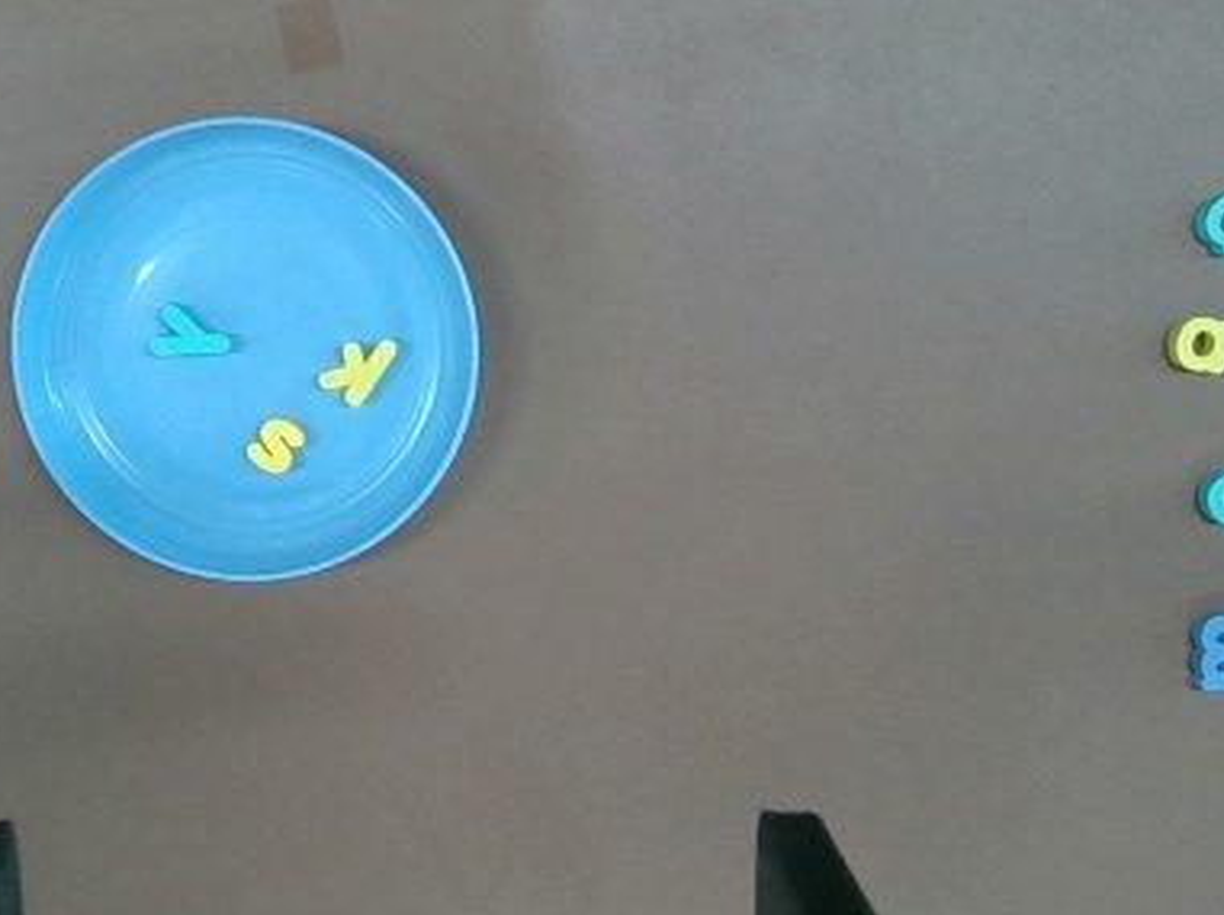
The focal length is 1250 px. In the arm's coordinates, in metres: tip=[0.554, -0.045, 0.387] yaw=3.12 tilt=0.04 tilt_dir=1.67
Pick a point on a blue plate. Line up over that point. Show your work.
Blue plate: at (210, 268)
Going straight down, the gripper lands at: (445, 403)
Offset right in the picture ≈ -0.101 m
Offset up in the picture ≈ 0.061 m
Picture right, in the arm's axes = (cos(yaw), sin(yaw)) = (cos(3.12), sin(3.12)) = (-1.000, 0.022)
Picture up, in the arm's axes = (-sin(yaw), cos(yaw)) = (-0.022, -1.000)
Move = offset right × picture right + offset up × picture up = -0.101 × (-1.000, 0.022) + 0.061 × (-0.022, -1.000) = (0.100, -0.063) m
Target = tip + move = (0.554, -0.045) + (0.100, -0.063) = (0.654, -0.108) m
Distance to move = √(0.100² + (-0.063)²) = 0.118 m
Lined up before the move (within 0.02 m)? 0.118 ≥ 0.02, so no
